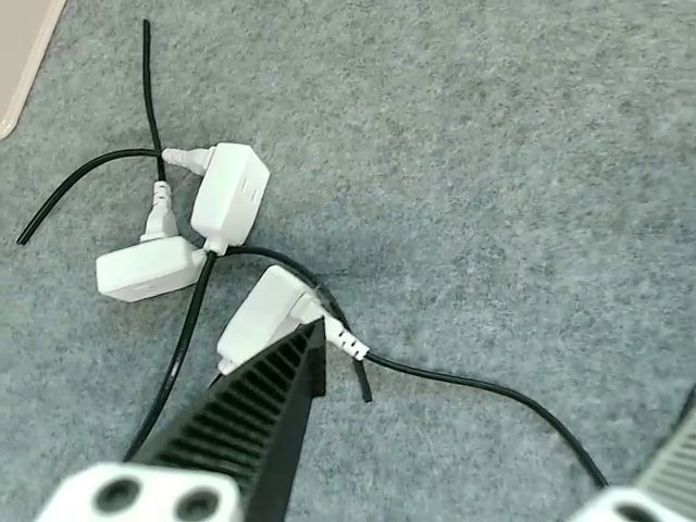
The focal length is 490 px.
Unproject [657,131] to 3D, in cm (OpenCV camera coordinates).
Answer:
(14.0, -5.9, 22.3)

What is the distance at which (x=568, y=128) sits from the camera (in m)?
0.234

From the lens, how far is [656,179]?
21.8cm

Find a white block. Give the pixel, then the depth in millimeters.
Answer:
[262,309], 224 millimeters

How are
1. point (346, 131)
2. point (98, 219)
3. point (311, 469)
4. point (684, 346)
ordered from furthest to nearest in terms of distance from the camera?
point (98, 219), point (346, 131), point (311, 469), point (684, 346)

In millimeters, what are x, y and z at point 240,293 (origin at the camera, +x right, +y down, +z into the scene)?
(-57, 17, 260)

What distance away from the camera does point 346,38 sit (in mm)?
280

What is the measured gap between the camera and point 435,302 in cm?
23.1

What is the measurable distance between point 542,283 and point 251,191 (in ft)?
0.490

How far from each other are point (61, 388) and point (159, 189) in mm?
124

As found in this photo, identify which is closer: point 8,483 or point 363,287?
point 363,287

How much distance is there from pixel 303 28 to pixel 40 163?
18.9 centimetres

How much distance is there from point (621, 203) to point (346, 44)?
0.168m

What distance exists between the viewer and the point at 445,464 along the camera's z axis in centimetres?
21.4

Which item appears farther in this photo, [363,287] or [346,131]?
[346,131]

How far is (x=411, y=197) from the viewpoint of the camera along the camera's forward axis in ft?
0.811

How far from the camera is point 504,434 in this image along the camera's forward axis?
21.1 cm

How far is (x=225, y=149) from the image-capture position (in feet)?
0.819
